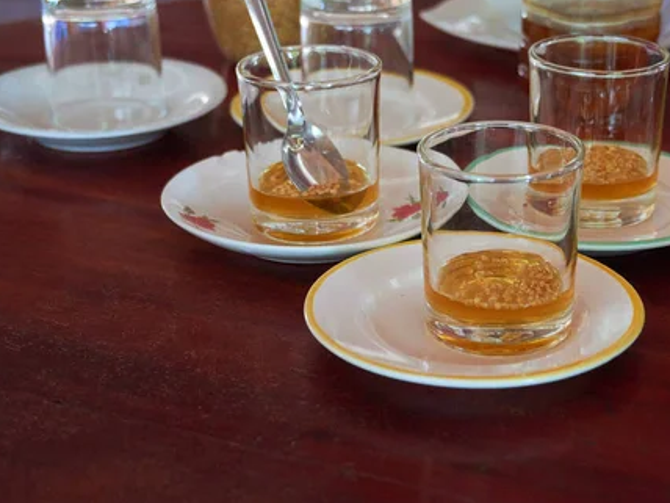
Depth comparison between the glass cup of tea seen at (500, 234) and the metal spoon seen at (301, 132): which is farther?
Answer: metal spoon
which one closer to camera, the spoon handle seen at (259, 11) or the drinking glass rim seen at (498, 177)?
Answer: drinking glass rim
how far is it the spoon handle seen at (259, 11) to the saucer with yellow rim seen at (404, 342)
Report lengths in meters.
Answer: 0.229
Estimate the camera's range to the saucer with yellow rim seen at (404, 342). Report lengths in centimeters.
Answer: 73.6
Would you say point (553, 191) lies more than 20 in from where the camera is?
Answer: Yes.
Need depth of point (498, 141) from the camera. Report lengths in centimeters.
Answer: 78.6
